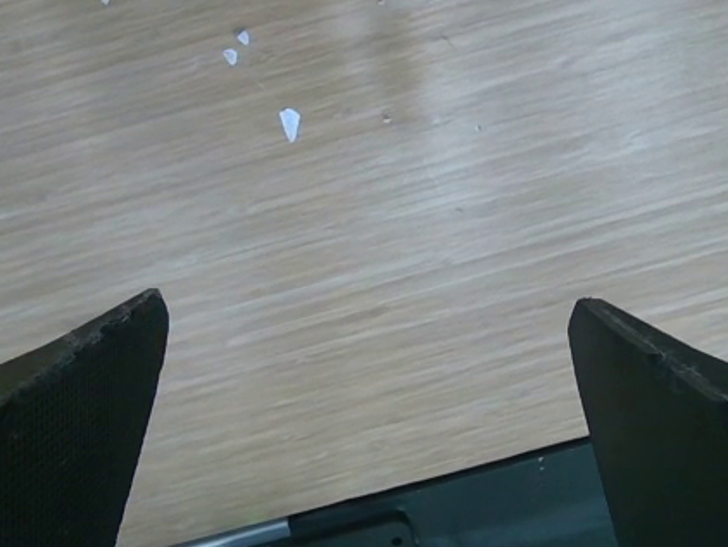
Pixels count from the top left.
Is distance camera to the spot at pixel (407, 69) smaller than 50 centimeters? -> yes
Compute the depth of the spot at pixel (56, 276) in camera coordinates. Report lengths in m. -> From where the picture was taken, the spot at pixel (56, 276) is about 0.350 meters away.
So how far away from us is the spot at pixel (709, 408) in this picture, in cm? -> Along the camera's viewing axis, the spot at pixel (709, 408) is 8.8 centimeters out.
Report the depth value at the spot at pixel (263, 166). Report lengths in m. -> The depth of the spot at pixel (263, 166) is 0.332 meters.
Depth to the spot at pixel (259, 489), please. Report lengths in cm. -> Looking through the camera, the spot at pixel (259, 489) is about 40.5 centimeters away.
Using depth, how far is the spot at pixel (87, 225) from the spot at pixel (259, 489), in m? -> The vector from the spot at pixel (87, 225) to the spot at pixel (259, 489) has a length of 0.180 meters.
